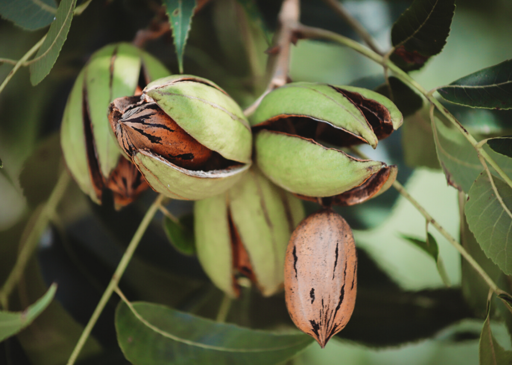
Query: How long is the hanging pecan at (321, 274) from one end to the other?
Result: 39mm.
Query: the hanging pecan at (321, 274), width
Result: 21mm.
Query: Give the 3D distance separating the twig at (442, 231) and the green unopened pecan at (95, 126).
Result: 115mm.
